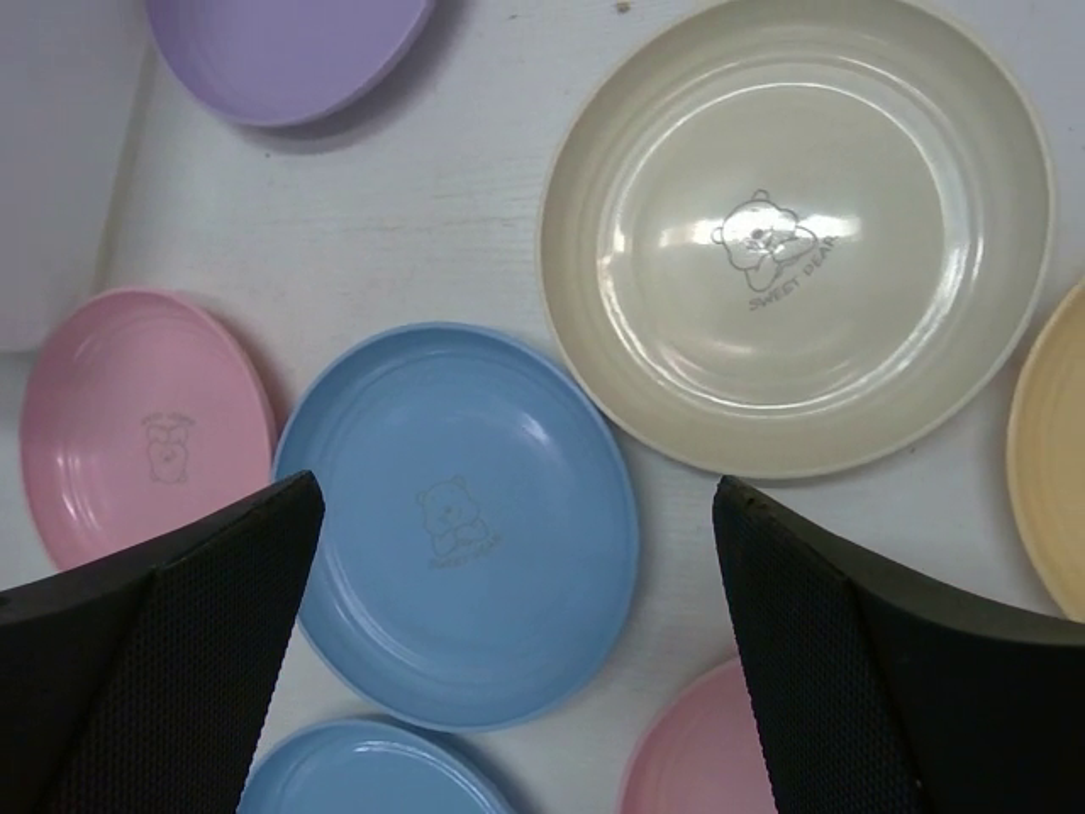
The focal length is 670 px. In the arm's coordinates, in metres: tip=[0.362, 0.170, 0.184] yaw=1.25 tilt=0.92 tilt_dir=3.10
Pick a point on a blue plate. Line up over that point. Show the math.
Blue plate: pixel (468, 594)
Spot straight below the gripper: (655, 449)
Gap right in the picture ≈ -0.095 m
Gap up in the picture ≈ -0.077 m
Picture right, in the arm's axes = (cos(yaw), sin(yaw)) = (cos(1.25), sin(1.25)) = (0.315, 0.949)
Picture up, in the arm's axes = (-sin(yaw), cos(yaw)) = (-0.949, 0.315)
Move = gap right × picture right + gap up × picture up = -0.095 × (0.315, 0.949) + (-0.077) × (-0.949, 0.315) = (0.043, -0.114) m
Target = tip + move = (0.362, 0.170) + (0.043, -0.114) = (0.405, 0.056) m
Distance to move = √(0.043² + (-0.114)²) = 0.122 m
Lined up before the move (within 0.02 m)? 0.122 ≥ 0.02, so no
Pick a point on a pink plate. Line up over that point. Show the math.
Pink plate: pixel (148, 428)
Spot straight below the gripper: (655, 449)
Gap right in the picture ≈ -0.311 m
Gap up in the picture ≈ 0.005 m
Picture right, in the arm's axes = (cos(yaw), sin(yaw)) = (cos(1.25), sin(1.25)) = (0.315, 0.949)
Picture up, in the arm's axes = (-sin(yaw), cos(yaw)) = (-0.949, 0.315)
Move = gap right × picture right + gap up × picture up = -0.311 × (0.315, 0.949) + 0.005 × (-0.949, 0.315) = (-0.103, -0.294) m
Target = tip + move = (0.362, 0.170) + (-0.103, -0.294) = (0.259, -0.124) m
Distance to move = √((-0.103)² + (-0.294)²) = 0.312 m
Lined up before the move (within 0.02 m)? 0.312 ≥ 0.02, so no
